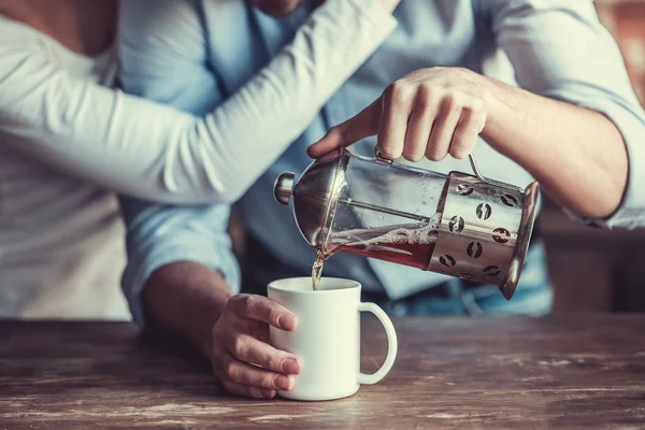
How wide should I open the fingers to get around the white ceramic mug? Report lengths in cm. 9.4 centimeters
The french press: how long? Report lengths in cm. 21.8 centimeters
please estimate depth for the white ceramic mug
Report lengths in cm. 101.3 centimeters
